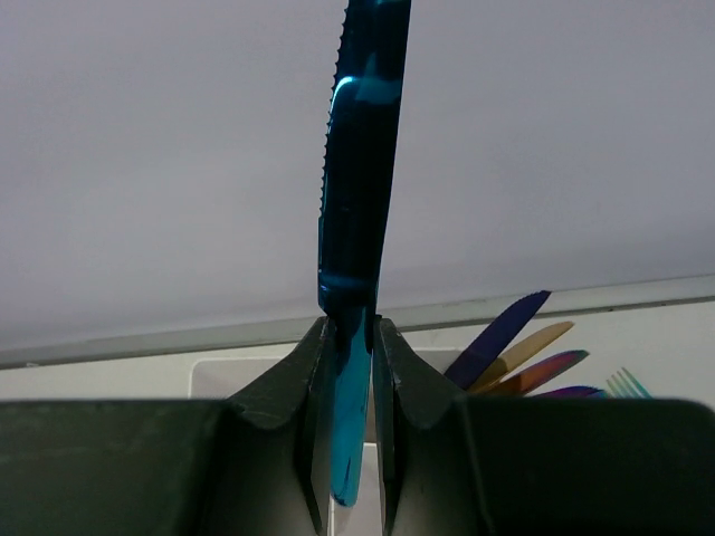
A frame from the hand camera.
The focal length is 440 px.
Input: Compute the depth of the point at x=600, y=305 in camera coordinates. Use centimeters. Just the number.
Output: 37.8
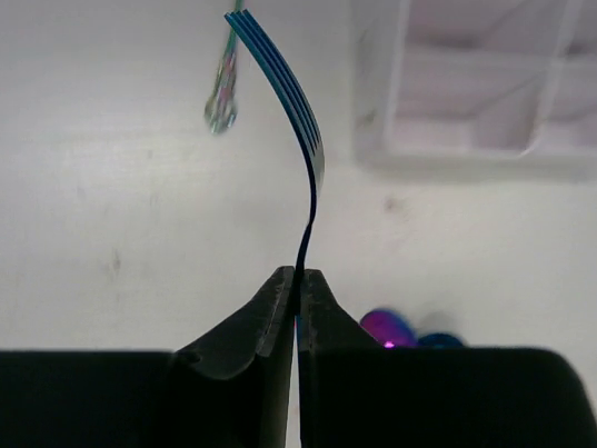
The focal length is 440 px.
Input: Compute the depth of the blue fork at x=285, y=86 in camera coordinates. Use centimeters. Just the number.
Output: 12.3
